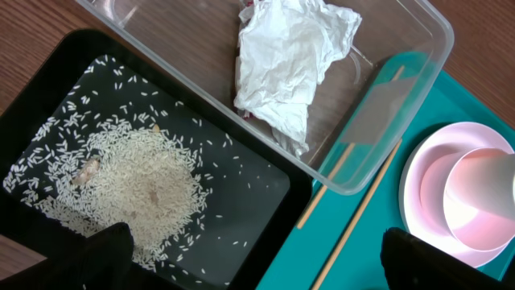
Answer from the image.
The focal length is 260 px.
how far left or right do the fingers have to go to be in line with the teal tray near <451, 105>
My estimate is 10.2 inches to the right.

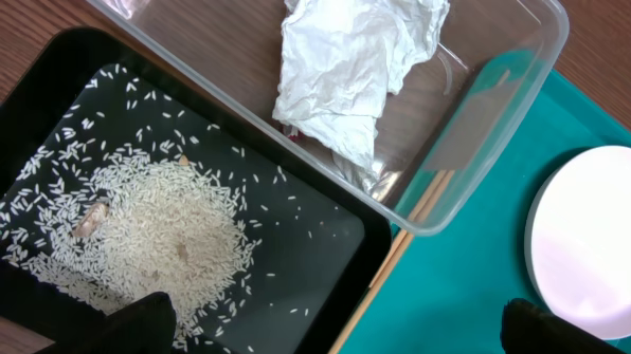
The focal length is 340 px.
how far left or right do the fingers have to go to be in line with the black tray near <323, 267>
My estimate is 0.6 inches to the left.

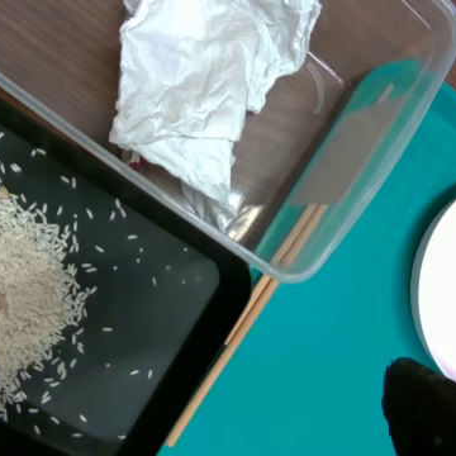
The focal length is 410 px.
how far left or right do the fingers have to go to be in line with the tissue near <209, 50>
My estimate is 0.4 inches to the right.

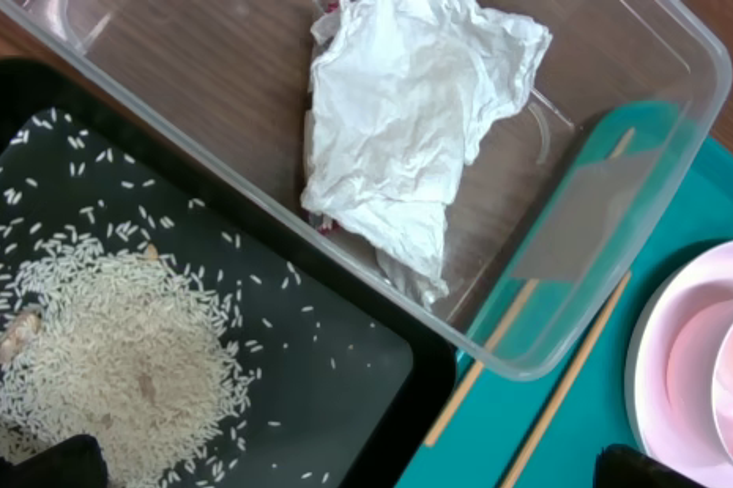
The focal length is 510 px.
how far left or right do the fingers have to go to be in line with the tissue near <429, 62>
My estimate is 1.5 inches to the right.

